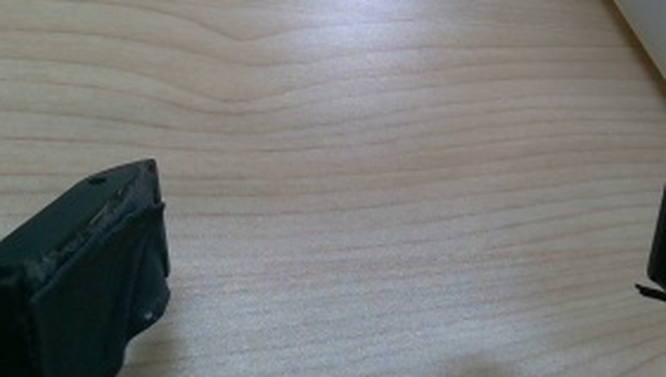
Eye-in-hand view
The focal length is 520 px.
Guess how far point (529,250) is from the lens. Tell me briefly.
Close to 16.7 cm.

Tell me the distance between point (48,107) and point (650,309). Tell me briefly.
About 20.1 cm.

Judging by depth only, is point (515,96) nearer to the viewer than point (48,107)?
no

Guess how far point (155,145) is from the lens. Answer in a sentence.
The depth is 16.1 cm.

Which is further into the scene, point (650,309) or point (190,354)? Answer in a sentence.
The farther one is point (650,309).

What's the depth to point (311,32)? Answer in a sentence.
That's 20.3 cm.

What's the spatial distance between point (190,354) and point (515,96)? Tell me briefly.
Somewhere around 15.6 cm.

